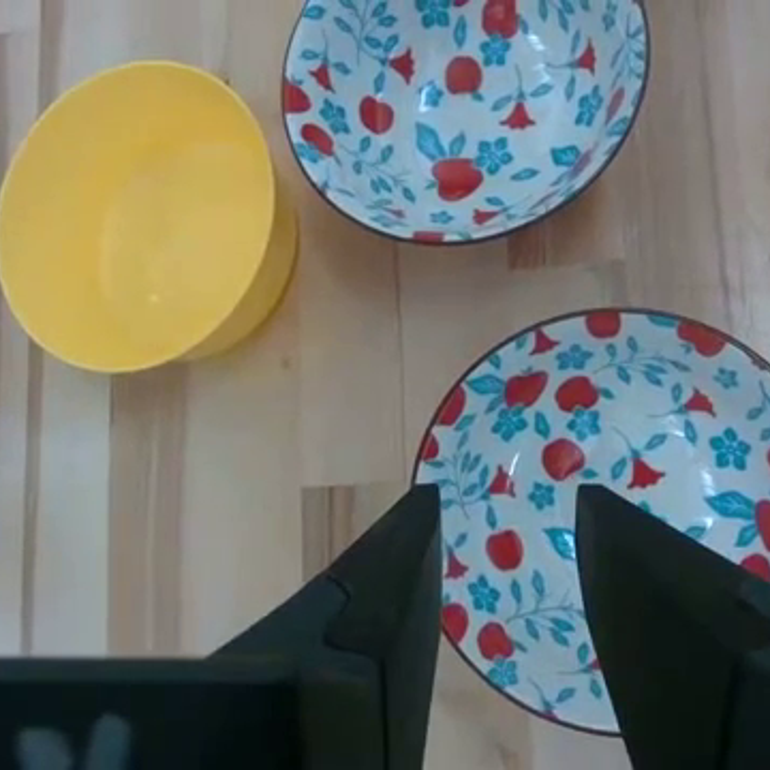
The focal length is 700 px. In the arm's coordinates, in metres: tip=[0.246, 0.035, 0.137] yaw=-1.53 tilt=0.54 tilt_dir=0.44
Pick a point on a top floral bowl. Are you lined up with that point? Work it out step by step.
Top floral bowl: pixel (460, 99)
Going straight down, the gripper lands at: (565, 494)
Error right in the image ≈ -0.036 m
Error up in the image ≈ 0.153 m
Image right, in the arm's axes = (cos(yaw), sin(yaw)) = (cos(-1.53), sin(-1.53)) = (0.041, -0.999)
Image up, in the arm's axes = (-sin(yaw), cos(yaw)) = (0.999, 0.041)
Move = error right × image right + error up × image up = -0.036 × (0.041, -0.999) + 0.153 × (0.999, 0.041) = (0.151, 0.042) m
New position = tip + move = (0.246, 0.035) + (0.151, 0.042) = (0.397, 0.077) m
Distance to move = √(0.151² + 0.042²) = 0.157 m
Lined up (within 0.02 m)? 0.157 ≥ 0.02, so no
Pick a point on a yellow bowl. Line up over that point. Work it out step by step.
Yellow bowl: pixel (146, 221)
Going straight down, the gripper lands at: (565, 494)
Error right in the image ≈ -0.179 m
Error up in the image ≈ 0.118 m
Image right, in the arm's axes = (cos(yaw), sin(yaw)) = (cos(-1.53), sin(-1.53)) = (0.041, -0.999)
Image up, in the arm's axes = (-sin(yaw), cos(yaw)) = (0.999, 0.041)
Move = error right × image right + error up × image up = -0.179 × (0.041, -0.999) + 0.118 × (0.999, 0.041) = (0.111, 0.184) m
New position = tip + move = (0.246, 0.035) + (0.111, 0.184) = (0.357, 0.219) m
Distance to move = √(0.111² + 0.184²) = 0.215 m
Already lined up (within 0.02 m)? 0.215 ≥ 0.02, so no
